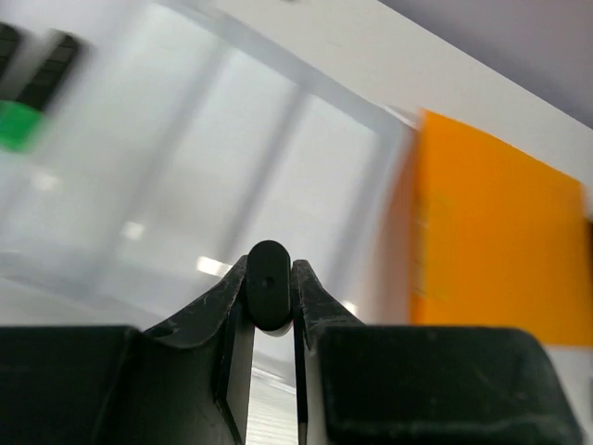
What depth would a depth sensor at the camera report for pixel (x=561, y=186) (inches)? Return JSON. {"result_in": 18.3}
What's farther from the viewpoint: pixel (x=66, y=135) or pixel (x=474, y=290)? Return JSON. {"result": "pixel (x=474, y=290)"}
Calculate the distance from pixel (x=449, y=280) to pixel (x=32, y=218). (Unit: inches) Return JSON. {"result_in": 13.7}
what depth is pixel (x=416, y=350) at
(Unit: inches) Return JSON. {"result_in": 1.3}
